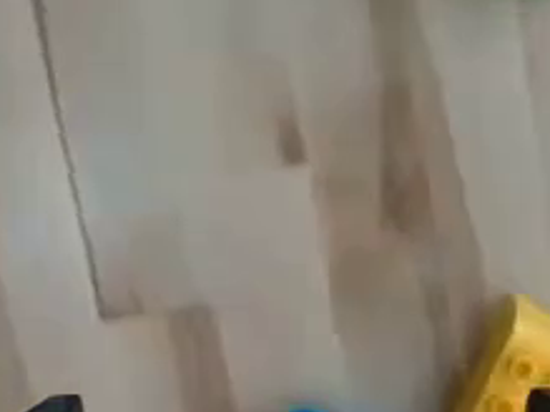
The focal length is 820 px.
Pixel 121,212 has a depth from the camera of 30.5 centimeters.
The z-distance from the camera to pixel 277,169 is 30.9 centimeters.
The Euclidean distance from pixel 468,229 to pixel 121,212 measures 13.1 centimeters.
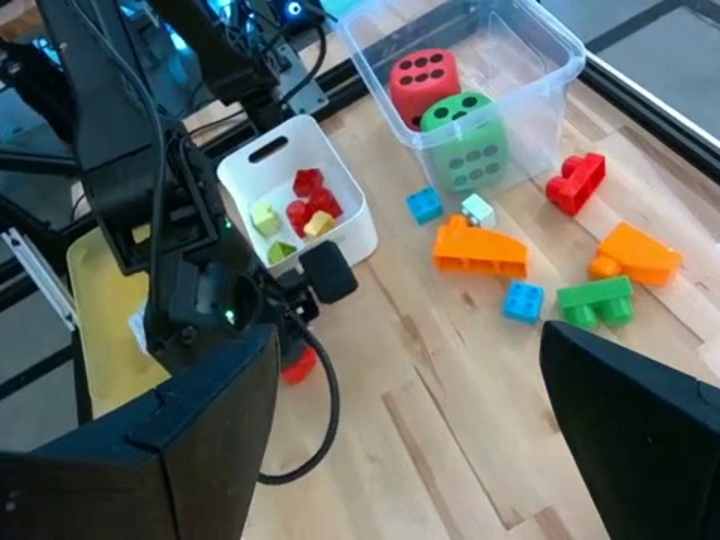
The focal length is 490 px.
Pixel 360,32 has a depth from the camera of 63.8 centimeters.
The z-distance from the camera to pixel 33,350 is 187.7 centimeters.
The Euclidean distance from pixel 33,350 to pixel 360,32 measures 186.0 centimeters.
